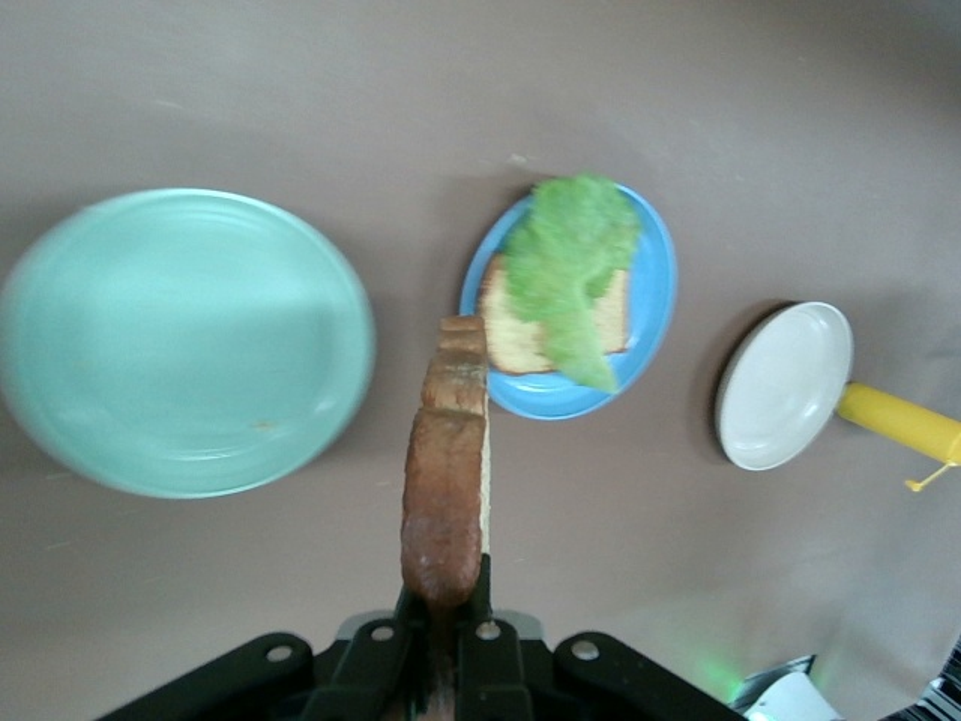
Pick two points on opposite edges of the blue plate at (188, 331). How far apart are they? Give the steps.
True size ≈ 19.8 cm
Edges: (186, 190), (186, 496)
Size in pixels = 496 − 190 = 306 px
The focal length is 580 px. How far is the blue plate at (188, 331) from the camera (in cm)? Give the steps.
Distance = focal length × true size ÷ size in pixels = 580 × 19.8 ÷ 306 = 37.5 cm
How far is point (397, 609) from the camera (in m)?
0.131
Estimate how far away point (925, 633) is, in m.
1.198
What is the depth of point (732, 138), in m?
0.510
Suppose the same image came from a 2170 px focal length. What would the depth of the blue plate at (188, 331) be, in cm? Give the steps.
Distance = focal length × true size ÷ size in pixels = 2170 × 19.8 ÷ 306 = 140.4 cm
